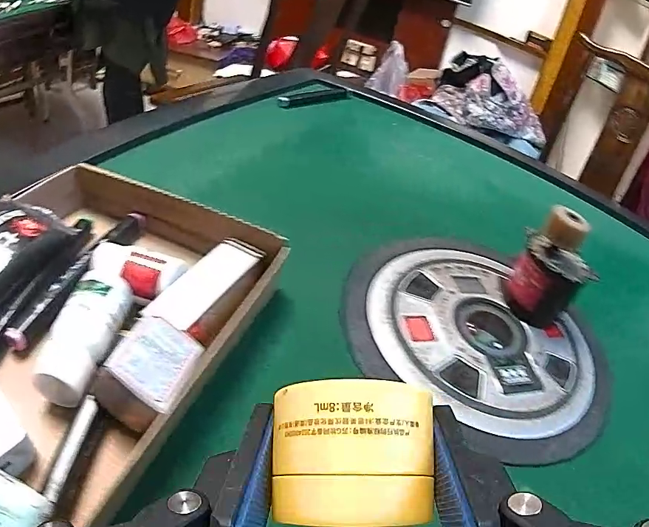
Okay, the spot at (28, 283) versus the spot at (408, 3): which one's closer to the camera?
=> spot at (28, 283)
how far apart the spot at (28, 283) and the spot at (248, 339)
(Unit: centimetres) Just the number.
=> 15.2
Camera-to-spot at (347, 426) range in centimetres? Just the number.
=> 9.6
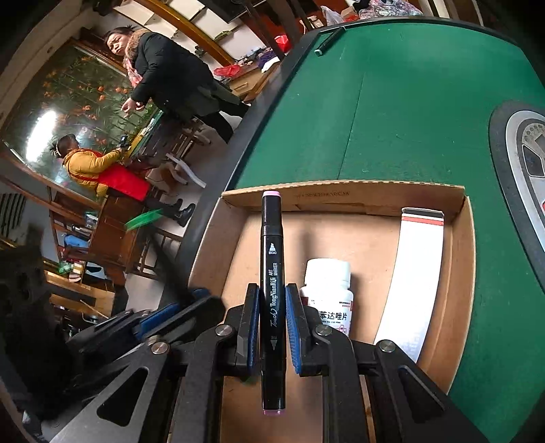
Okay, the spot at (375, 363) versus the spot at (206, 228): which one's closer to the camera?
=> spot at (375, 363)
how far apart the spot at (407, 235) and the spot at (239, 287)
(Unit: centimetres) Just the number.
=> 14.3
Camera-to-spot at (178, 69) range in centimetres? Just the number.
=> 81.4
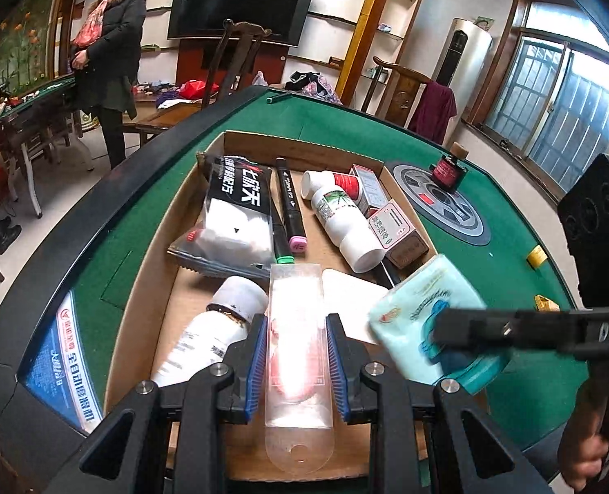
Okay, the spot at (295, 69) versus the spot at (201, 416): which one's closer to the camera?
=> spot at (201, 416)
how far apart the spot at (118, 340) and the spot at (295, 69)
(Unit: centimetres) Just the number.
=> 243.3
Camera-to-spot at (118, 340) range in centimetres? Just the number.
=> 8.3
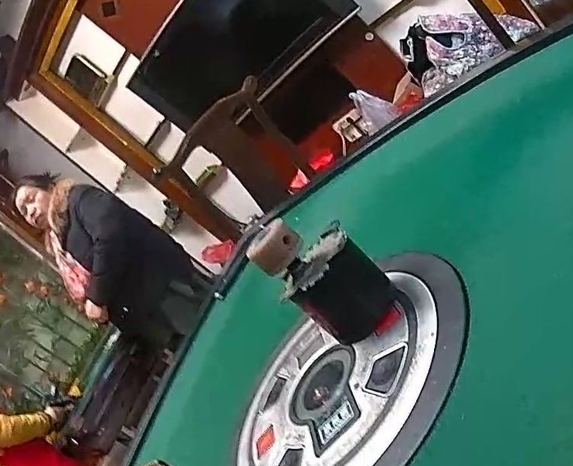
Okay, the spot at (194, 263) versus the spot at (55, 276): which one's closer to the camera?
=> spot at (194, 263)
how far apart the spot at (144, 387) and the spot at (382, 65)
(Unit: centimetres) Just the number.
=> 182.3
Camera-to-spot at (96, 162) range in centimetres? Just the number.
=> 321.0
